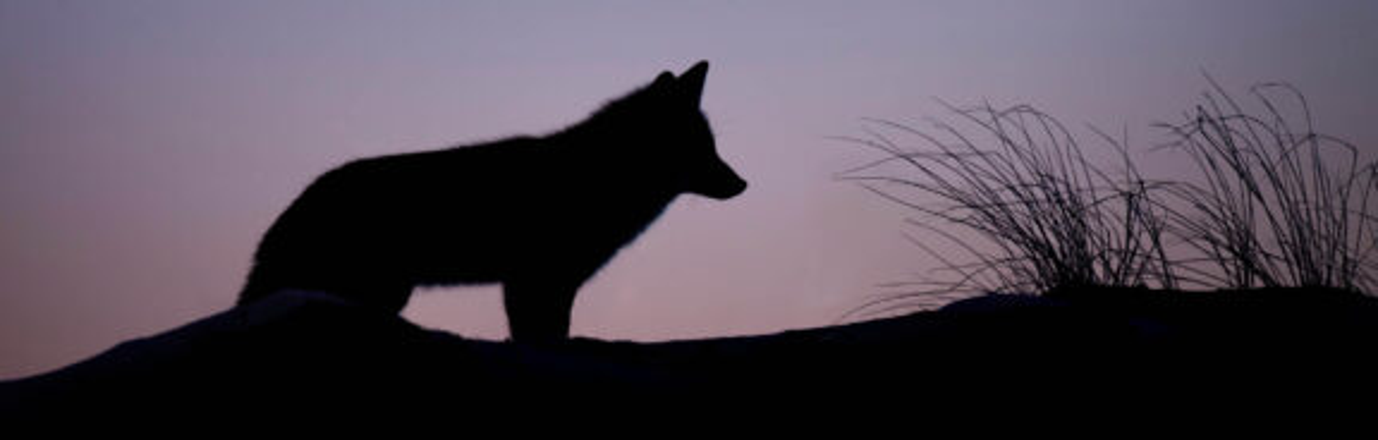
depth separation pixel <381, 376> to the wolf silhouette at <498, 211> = 3.6 feet.
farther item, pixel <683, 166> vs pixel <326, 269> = Pixel <683, 166>.
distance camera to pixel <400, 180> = 7.5 feet.
